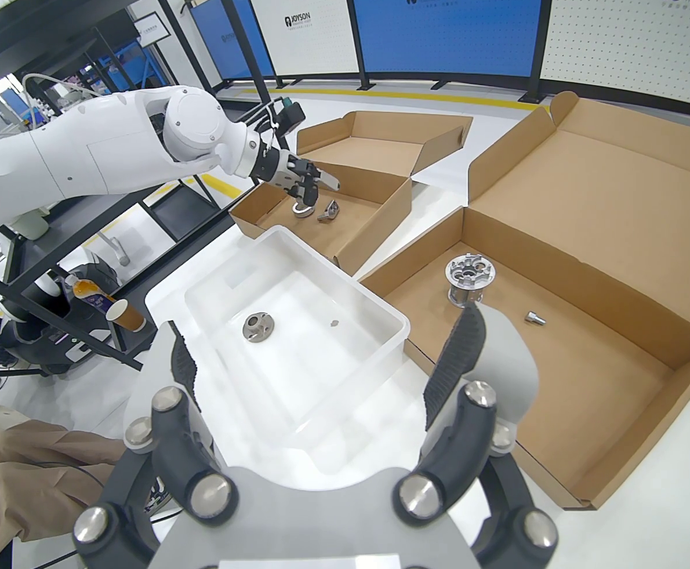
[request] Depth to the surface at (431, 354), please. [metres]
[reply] Measured from the camera, the surface at (431, 354) is 0.362m away.
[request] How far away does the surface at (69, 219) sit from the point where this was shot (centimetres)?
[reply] The camera is separated from the surface at (69, 219) by 70.4cm.
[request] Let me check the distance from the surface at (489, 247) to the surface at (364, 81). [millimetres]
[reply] The straight-line distance between the surface at (489, 247) and the surface at (364, 81) is 2571mm.
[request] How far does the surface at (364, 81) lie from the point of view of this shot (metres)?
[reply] Looking through the camera, the surface at (364, 81) is about 2.377m away.
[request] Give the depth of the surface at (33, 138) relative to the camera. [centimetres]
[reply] The distance from the camera to the surface at (33, 138) is 27.6cm.
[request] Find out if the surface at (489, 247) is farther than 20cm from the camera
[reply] Yes.
